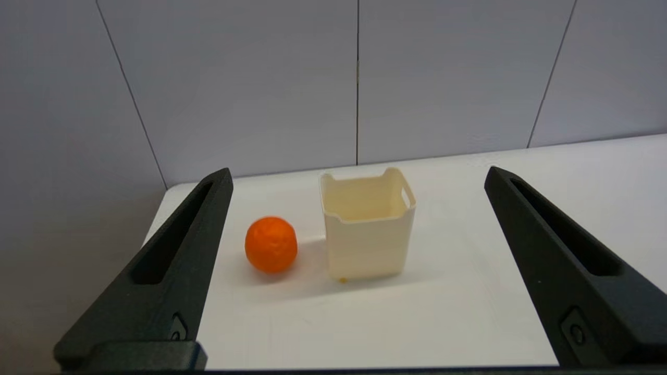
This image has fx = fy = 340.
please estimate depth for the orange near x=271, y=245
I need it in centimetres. 45.1
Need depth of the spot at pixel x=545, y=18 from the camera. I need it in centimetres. 60.8
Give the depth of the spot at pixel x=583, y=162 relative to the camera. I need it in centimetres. 71.3
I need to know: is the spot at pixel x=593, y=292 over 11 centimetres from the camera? no
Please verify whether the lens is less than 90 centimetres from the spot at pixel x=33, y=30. yes
